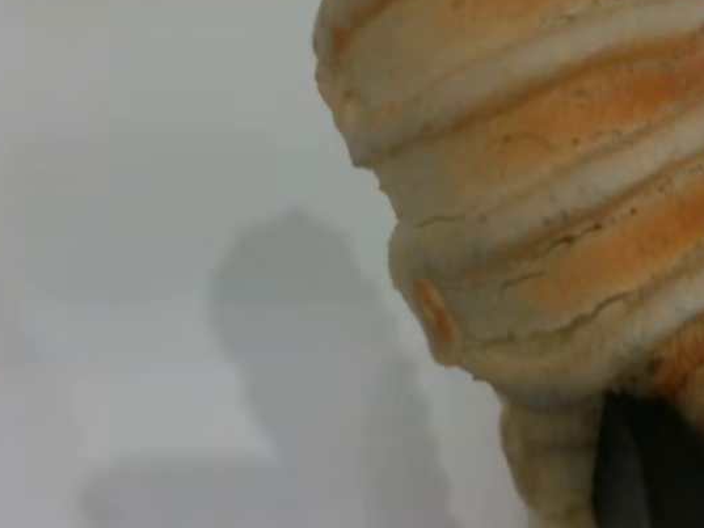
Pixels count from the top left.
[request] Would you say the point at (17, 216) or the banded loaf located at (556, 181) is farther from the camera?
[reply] the point at (17, 216)
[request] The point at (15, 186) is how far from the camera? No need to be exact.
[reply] 13 inches
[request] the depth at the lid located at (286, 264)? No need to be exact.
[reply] not in frame
